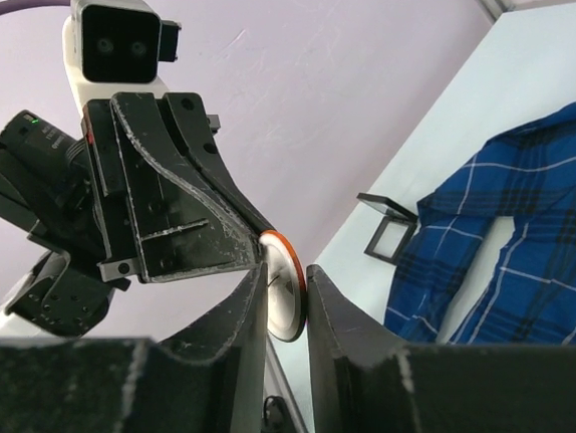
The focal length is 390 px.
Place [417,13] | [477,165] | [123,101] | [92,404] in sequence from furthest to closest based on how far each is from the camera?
[417,13] → [477,165] → [123,101] → [92,404]

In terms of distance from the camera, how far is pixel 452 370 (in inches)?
1.26

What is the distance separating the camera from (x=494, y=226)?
0.44m

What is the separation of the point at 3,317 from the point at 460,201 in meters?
0.46

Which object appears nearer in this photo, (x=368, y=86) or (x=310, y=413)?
(x=310, y=413)

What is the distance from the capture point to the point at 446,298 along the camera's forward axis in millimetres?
423

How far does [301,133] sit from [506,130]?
303 mm

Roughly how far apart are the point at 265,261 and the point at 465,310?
344 mm

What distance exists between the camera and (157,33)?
0.723 ft

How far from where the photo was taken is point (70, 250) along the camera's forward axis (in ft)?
0.91

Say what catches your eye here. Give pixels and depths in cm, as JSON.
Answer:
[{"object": "box", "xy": [388, 229], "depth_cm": 58.8}, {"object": "shirt", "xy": [537, 237], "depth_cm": 38.3}, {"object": "brooch", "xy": [288, 291], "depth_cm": 13.9}]

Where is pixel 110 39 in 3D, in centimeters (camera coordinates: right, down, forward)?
(-9.4, -9.3, 20.8)

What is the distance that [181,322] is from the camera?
737 mm

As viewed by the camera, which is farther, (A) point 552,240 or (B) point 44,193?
(A) point 552,240

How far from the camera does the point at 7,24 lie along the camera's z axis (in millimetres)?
497

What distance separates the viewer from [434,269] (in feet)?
1.48

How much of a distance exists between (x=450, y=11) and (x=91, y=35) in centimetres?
62.8

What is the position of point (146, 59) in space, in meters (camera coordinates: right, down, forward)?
(-0.081, -0.090, 0.226)
